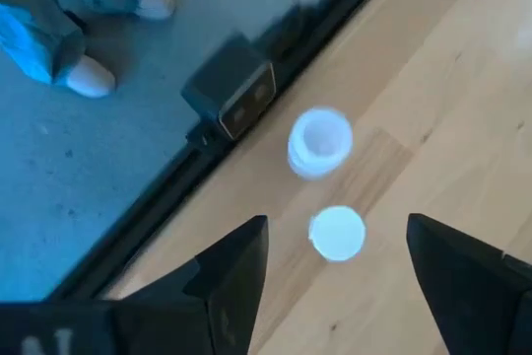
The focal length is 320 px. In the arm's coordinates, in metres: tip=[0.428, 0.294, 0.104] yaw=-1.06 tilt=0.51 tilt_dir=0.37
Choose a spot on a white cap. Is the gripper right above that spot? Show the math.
White cap: pixel (336, 227)
Where the gripper would land: (327, 230)
Gap right in the picture ≈ 0.005 m
Gap up in the picture ≈ 0.002 m
Picture right, in the arm's axes = (cos(yaw), sin(yaw)) = (cos(-1.06), sin(-1.06)) = (0.489, -0.872)
Picture up, in the arm's axes = (-sin(yaw), cos(yaw)) = (0.872, 0.489)
Move = gap right × picture right + gap up × picture up = 0.005 × (0.489, -0.872) + 0.002 × (0.872, 0.489) = (0.004, -0.003) m
New position = tip + move = (0.428, 0.294) + (0.004, -0.003) = (0.432, 0.291) m
Distance to move = √(0.004² + (-0.003)²) = 0.005 m
Lined up (within 0.02 m)? 0.005 < 0.02, so yes
